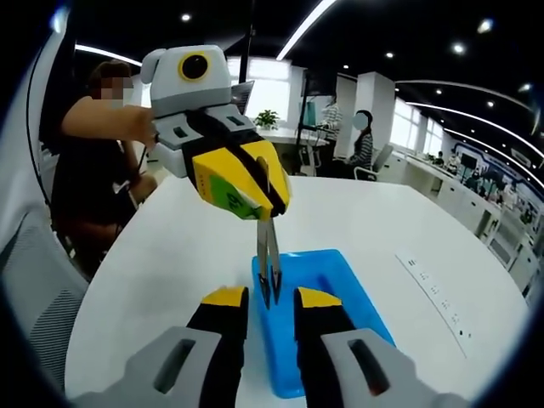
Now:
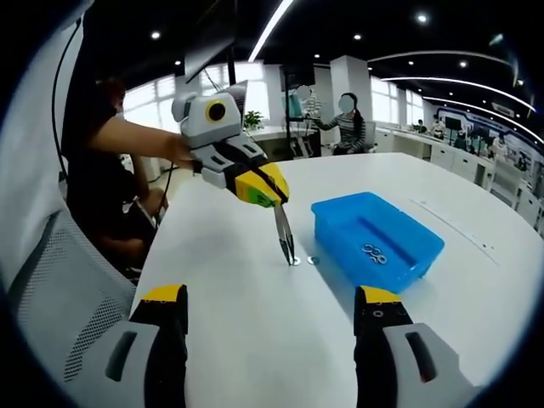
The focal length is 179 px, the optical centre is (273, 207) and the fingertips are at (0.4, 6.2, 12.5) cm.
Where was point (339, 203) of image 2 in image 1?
[301, 258]
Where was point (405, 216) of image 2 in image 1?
[364, 295]
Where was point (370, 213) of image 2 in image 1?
[332, 275]
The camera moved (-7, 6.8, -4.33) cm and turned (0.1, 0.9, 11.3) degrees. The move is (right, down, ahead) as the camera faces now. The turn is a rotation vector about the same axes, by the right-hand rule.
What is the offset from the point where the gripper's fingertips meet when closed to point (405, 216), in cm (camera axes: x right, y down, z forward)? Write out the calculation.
In image 1: (364, 295)
Lens distortion: too large to triangulate
Estimated depth ≈ 20.8 cm
Right of the camera ≈ 19.0 cm
Down from the camera ≈ 1.3 cm
Offset = (right, down, depth) − fingertips = (19.0, 1.3, 20.8) − (0.4, 6.2, 12.5) = (18.6, -4.9, 8.3) cm
Is that point where the fingertips would close? no
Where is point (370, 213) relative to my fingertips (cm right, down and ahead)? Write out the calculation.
In image 1: (332, 275)
Lens distortion: too large to triangulate
Estimated depth ≈ 27.9 cm
Right of the camera ≈ 16.8 cm
Down from the camera ≈ 1.1 cm
Offset = (right, down, depth) − fingertips = (16.8, 1.1, 27.9) − (0.4, 6.2, 12.5) = (16.4, -5.1, 15.4) cm
Is that point where the fingertips would close? no
